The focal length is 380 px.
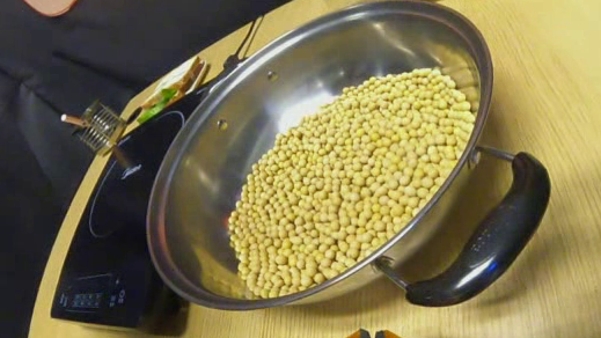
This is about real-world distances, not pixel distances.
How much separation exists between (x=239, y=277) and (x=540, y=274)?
0.588 ft

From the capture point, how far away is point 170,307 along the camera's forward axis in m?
0.287

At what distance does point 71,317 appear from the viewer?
12.79 inches

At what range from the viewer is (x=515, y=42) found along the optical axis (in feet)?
0.855

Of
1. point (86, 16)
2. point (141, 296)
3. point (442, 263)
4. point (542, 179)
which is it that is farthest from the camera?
point (86, 16)

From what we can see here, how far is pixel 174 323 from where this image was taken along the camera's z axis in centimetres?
27.6

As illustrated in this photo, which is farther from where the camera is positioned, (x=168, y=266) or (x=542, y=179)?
(x=168, y=266)

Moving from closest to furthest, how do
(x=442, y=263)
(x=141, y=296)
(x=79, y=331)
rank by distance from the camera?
(x=442, y=263)
(x=141, y=296)
(x=79, y=331)

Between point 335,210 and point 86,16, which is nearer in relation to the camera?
point 335,210

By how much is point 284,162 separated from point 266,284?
0.110m

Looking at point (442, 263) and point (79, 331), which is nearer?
point (442, 263)

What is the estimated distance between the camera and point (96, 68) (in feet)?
2.617

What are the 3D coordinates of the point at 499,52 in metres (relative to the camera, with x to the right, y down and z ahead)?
(0.154, -0.111, 0.263)

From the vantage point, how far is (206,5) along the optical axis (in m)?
0.729

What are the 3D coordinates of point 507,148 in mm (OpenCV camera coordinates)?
(122, -17, 203)

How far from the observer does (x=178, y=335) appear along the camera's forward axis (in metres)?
0.265

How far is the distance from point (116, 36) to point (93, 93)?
179 mm

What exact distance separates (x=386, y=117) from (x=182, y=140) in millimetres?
164

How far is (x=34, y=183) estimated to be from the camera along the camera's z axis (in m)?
0.999

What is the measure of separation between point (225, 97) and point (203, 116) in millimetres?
26

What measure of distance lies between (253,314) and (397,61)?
0.741 feet

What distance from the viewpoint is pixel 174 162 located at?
11.53 inches

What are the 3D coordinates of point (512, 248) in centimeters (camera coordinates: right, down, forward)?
(7.1, 2.9, 11.2)
